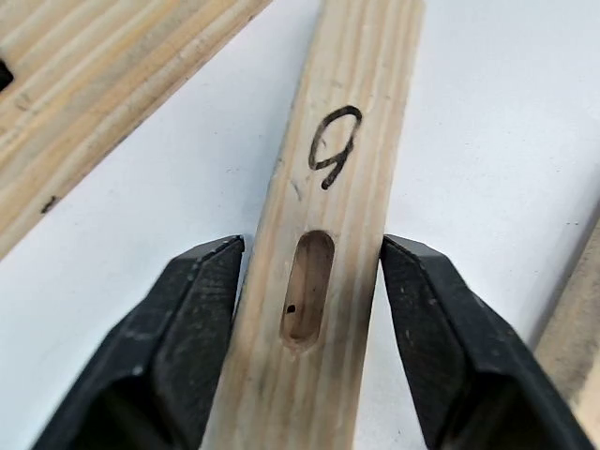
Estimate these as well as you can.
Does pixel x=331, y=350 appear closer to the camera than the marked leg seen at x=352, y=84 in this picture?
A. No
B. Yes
B
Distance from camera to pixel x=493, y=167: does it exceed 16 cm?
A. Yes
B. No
B
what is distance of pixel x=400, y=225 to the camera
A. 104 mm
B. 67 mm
A
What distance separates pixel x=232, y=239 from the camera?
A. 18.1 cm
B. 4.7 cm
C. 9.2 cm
C
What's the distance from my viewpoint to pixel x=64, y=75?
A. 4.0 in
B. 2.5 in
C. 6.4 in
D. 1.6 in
A
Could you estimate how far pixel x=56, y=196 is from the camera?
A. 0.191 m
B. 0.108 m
B
